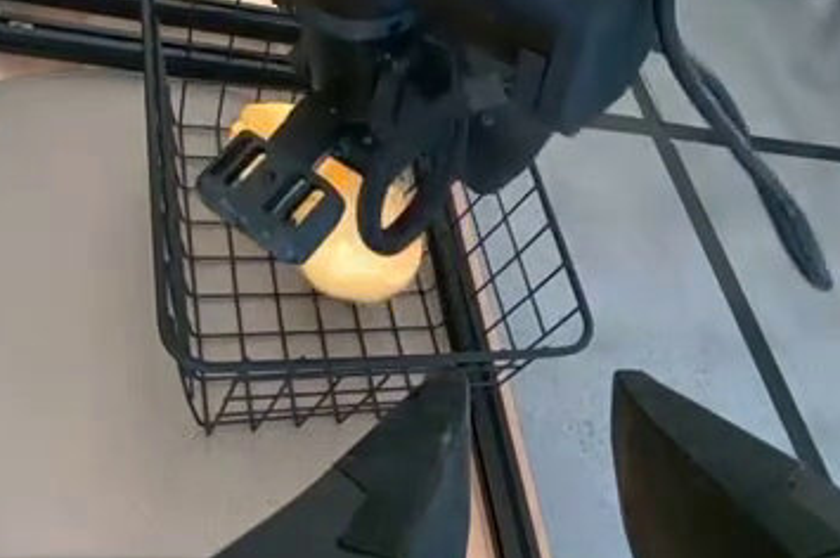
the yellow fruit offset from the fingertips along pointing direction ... 35 centimetres
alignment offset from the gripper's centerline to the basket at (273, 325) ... Left: 13 centimetres and down: 14 centimetres
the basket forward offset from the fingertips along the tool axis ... 35 centimetres
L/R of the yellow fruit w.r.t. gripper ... Left
